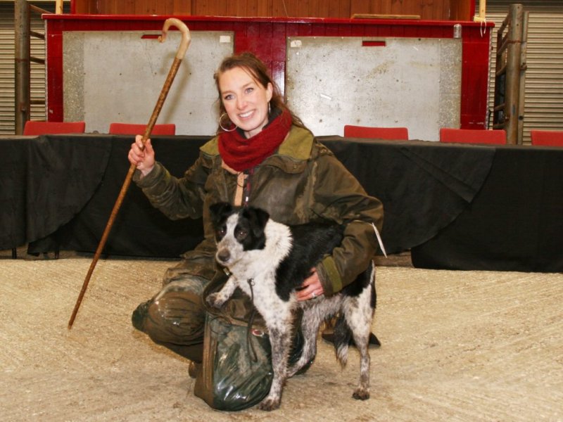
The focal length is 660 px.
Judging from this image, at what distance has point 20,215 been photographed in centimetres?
514

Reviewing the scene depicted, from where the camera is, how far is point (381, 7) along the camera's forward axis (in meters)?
10.1

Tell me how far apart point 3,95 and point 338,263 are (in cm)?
1436

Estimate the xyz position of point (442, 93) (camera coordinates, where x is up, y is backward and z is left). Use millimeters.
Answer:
(1454, -8180, -1984)

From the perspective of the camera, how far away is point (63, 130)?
6645mm

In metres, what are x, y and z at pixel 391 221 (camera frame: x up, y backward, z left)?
(-0.08, -5.07, -0.84)

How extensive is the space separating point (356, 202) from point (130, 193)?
288 centimetres

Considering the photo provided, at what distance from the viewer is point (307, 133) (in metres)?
2.75

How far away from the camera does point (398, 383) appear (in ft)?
9.42

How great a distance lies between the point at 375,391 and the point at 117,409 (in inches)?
41.1

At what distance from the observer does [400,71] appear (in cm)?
816

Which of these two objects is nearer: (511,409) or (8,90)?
(511,409)

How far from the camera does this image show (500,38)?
953cm

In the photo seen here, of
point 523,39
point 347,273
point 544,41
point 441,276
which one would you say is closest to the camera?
point 347,273

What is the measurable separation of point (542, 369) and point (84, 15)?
7042mm

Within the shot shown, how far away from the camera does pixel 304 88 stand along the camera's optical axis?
8.25m

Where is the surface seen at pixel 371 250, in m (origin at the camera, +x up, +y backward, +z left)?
(-0.15, -2.53, -0.34)

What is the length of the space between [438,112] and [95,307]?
5.51m

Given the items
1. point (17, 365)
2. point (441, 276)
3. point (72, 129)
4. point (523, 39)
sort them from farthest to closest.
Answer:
1. point (523, 39)
2. point (72, 129)
3. point (441, 276)
4. point (17, 365)

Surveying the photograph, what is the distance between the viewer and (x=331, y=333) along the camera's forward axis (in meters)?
3.49

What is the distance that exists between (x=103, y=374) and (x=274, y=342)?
911mm

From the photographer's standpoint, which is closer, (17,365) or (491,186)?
(17,365)
